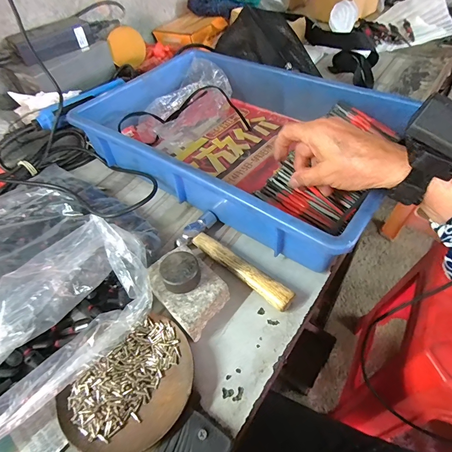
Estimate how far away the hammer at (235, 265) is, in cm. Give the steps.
Opposite edges: (185, 227), (294, 296)
Actual span parallel to the image plane ≈ 14.7 cm
Apparent span = √((294 − 185)² + (296 − 227)²) = 129 px
Focal length ≈ 310 px
Depth = focal length × actual span / apparent span = 310 × 14.7 / 129 = 35.3 cm
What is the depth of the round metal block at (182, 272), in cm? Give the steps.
Opposite edges: (180, 250), (180, 294)
Actual span parallel to the image plane ≈ 4.3 cm
Apparent span = 294 − 250 = 44 px
Depth = focal length × actual span / apparent span = 310 × 4.3 / 44 = 30.3 cm
